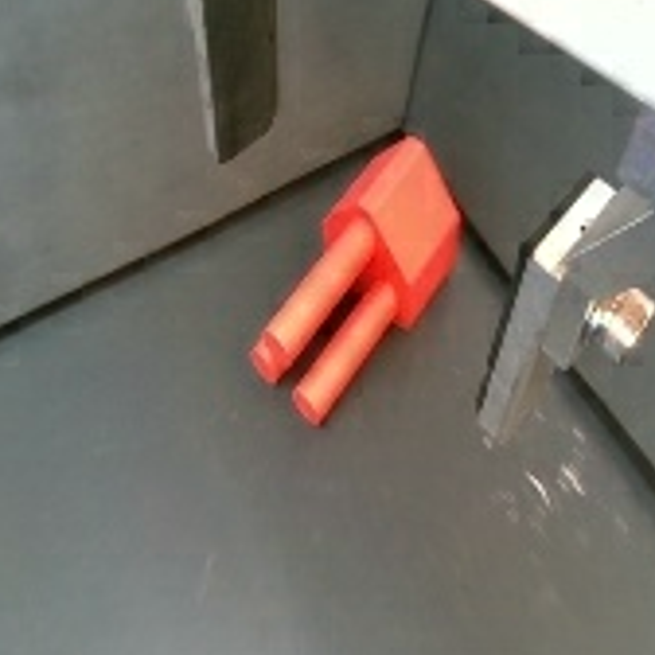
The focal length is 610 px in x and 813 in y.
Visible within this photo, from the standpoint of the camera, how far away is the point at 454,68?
13.57 inches

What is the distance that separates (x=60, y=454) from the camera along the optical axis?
10.63 inches

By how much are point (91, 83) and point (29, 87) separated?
28mm

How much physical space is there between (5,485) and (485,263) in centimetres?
24.4

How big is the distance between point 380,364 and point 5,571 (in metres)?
0.17

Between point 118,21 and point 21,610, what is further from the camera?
point 118,21

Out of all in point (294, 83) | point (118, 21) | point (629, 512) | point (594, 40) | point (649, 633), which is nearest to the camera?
point (594, 40)

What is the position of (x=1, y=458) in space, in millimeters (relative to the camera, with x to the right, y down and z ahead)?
(-146, 44, 269)

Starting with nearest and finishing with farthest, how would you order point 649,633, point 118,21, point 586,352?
point 649,633 < point 586,352 < point 118,21

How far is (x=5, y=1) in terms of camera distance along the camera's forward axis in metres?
0.29

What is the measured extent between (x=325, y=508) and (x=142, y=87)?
18.3 cm

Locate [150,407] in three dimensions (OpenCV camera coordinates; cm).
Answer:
(-8.2, 2.8, 28.1)

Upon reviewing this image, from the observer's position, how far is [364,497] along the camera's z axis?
258mm

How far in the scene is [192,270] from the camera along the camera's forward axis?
0.32 m

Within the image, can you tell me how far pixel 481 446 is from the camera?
269mm

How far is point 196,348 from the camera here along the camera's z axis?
11.72 inches

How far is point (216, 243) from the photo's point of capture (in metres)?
0.33

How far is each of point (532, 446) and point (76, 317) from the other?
22.6cm

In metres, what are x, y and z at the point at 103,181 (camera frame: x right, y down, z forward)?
(-0.113, -0.055, 0.308)

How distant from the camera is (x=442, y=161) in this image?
1.120 feet

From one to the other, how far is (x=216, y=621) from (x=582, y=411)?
0.17 m

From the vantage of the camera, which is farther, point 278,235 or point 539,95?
point 278,235

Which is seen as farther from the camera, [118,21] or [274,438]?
[118,21]
